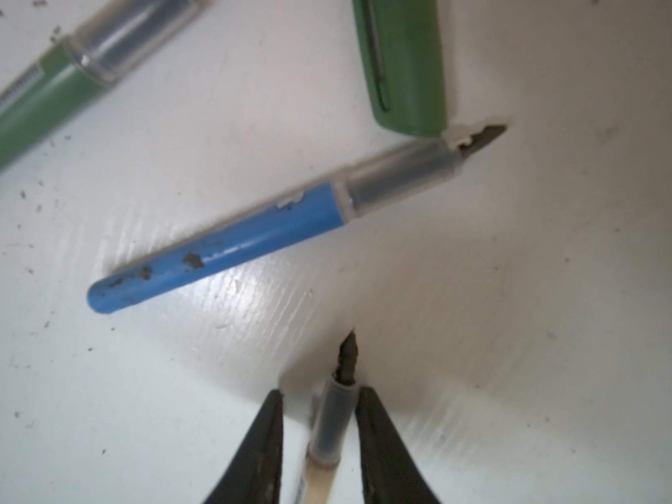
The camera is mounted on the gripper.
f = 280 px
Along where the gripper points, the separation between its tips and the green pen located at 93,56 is 1.6 cm.
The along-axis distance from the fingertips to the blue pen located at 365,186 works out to 0.8 cm.
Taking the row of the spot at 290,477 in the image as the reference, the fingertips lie above it.
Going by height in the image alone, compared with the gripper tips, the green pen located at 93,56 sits higher.
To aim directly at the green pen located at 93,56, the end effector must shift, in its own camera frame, up.
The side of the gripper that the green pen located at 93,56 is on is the left.
